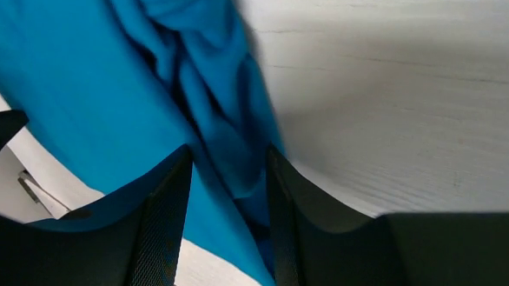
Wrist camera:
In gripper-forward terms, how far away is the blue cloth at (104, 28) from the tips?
approx. 2.1 cm
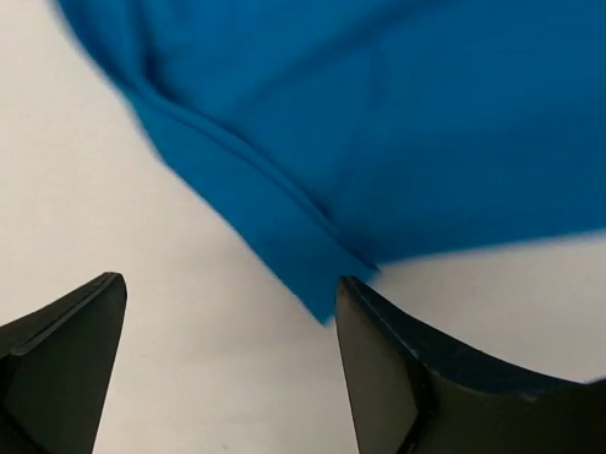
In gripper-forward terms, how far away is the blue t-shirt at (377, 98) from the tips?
approx. 9.0 cm
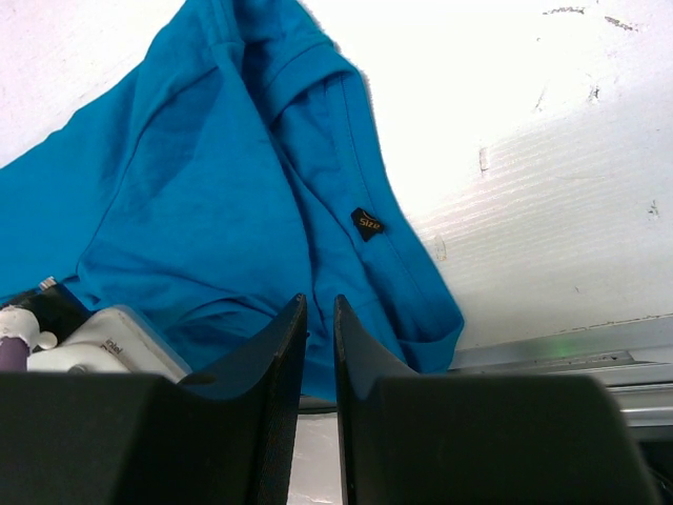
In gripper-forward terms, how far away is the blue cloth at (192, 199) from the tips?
approx. 10.7 cm
